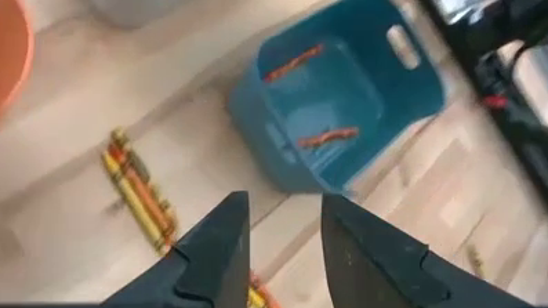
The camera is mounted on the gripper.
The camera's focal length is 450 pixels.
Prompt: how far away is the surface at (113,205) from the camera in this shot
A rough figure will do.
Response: 0.33 m

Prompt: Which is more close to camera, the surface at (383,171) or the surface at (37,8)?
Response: The surface at (37,8)

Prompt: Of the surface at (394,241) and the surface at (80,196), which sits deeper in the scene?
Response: The surface at (80,196)

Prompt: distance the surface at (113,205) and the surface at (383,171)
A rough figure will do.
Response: 0.29 m

